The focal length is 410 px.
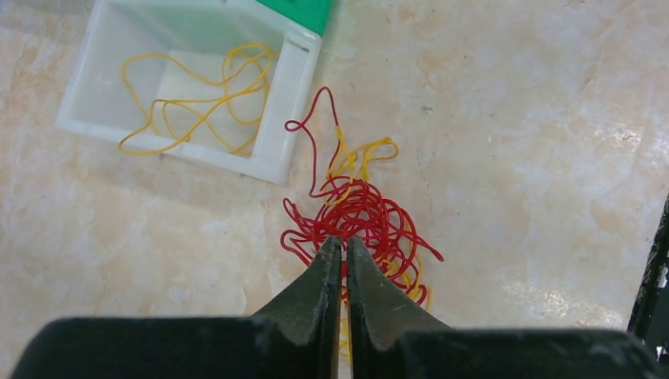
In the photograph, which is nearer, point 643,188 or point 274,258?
point 643,188

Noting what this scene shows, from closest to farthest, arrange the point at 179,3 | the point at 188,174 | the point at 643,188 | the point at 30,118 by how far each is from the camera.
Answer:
the point at 643,188 → the point at 179,3 → the point at 188,174 → the point at 30,118

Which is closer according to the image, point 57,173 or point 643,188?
point 643,188

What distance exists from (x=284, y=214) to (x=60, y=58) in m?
0.331

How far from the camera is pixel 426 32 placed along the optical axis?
0.325 m

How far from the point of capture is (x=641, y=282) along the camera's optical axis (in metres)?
0.249

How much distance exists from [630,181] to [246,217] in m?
0.281

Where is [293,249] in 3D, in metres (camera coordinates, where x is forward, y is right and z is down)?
(0.326, -0.033, 0.047)

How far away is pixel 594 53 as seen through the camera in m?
0.283

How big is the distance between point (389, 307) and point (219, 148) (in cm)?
30.6

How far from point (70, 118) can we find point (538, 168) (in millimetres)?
351

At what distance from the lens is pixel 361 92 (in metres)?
0.334

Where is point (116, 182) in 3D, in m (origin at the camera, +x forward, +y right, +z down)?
(0.398, -0.209, -0.007)

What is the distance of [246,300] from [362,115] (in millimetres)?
176

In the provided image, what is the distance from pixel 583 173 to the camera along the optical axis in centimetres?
27.1

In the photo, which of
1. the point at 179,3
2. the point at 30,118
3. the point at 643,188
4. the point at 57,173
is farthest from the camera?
the point at 30,118

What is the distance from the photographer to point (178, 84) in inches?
15.36

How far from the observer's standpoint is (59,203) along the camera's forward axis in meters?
0.417

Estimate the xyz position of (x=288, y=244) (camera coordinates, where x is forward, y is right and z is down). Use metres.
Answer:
(0.330, -0.037, 0.044)

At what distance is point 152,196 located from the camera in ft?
1.251

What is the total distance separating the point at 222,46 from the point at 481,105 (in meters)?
0.223

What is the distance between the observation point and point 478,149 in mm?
296

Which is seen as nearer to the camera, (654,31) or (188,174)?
(654,31)
